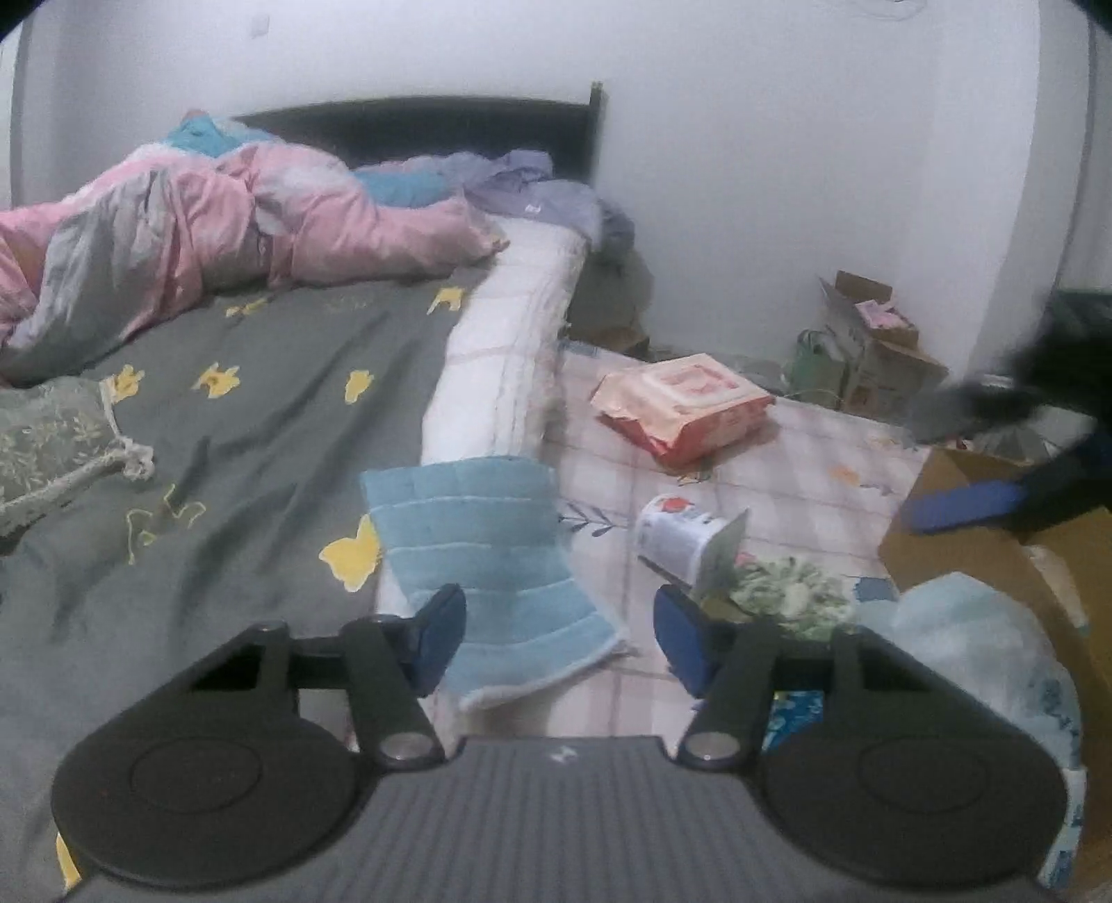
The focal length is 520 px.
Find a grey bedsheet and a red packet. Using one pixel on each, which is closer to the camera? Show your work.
Grey bedsheet: pixel (277, 431), depth ~ 36.8 cm
Red packet: pixel (685, 403), depth ~ 46.5 cm
Depths: 36.8 < 46.5
Answer: grey bedsheet
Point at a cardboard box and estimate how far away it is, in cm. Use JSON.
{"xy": [986, 548], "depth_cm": 27.0}
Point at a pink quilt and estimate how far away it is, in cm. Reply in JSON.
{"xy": [208, 230], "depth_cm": 61.1}
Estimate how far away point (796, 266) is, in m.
1.662
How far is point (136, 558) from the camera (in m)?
0.229
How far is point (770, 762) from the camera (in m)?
0.054
